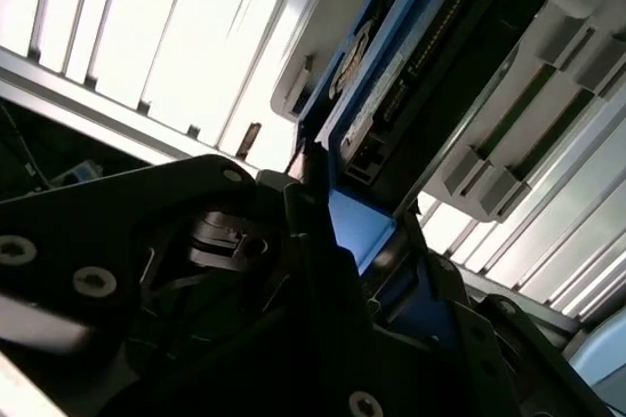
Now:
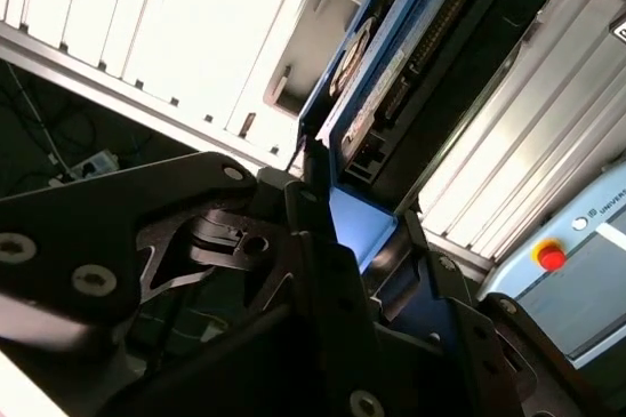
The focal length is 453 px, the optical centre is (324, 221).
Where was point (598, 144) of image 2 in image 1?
out of view
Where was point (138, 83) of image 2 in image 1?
[90, 82]
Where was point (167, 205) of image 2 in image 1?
on the gripper
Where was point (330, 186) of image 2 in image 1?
moved
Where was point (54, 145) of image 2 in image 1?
[31, 154]
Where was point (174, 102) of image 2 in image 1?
[142, 109]
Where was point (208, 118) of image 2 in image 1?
[192, 131]
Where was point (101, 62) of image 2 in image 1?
[32, 50]
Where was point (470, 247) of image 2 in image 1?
[549, 303]
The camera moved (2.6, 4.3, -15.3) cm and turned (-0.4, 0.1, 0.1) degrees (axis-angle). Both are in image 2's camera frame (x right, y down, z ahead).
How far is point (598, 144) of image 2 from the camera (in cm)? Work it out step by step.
Match in image 1: out of view, so can't triangulate
Depth ≈ 51.8 cm
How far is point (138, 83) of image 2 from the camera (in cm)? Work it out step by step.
Match in image 1: (90, 82)
Lens distortion: small
With the camera's turn undone = (90, 82) rotated by (0.4, -0.1, -0.1) degrees = (88, 79)
Parallax in x = 88 - 138 = -50 px
Pixels from centre = 88 - 324 = -236 px
Depth = (focal length · move right - pixels from centre · move ahead) / parallax = (453 · 2.6 - (-236) · (-15.3)) / (-50) = (1177.8 - 3610.8) / (-50) = -2433 / (-50) = 48.7 cm
